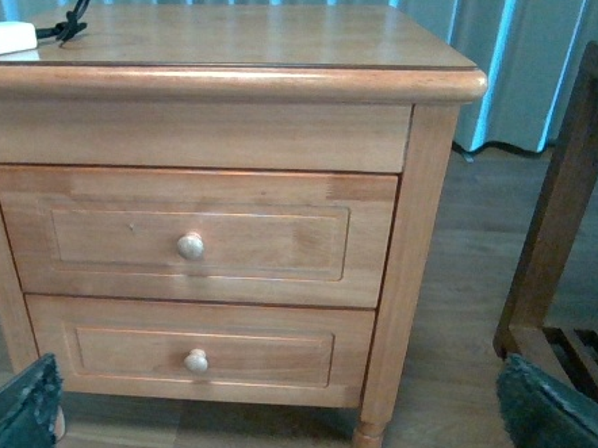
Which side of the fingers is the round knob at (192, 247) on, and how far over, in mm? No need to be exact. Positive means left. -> 39
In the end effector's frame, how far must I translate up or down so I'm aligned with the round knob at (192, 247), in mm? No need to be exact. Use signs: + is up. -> -189
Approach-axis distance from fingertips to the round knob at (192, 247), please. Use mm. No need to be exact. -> 370
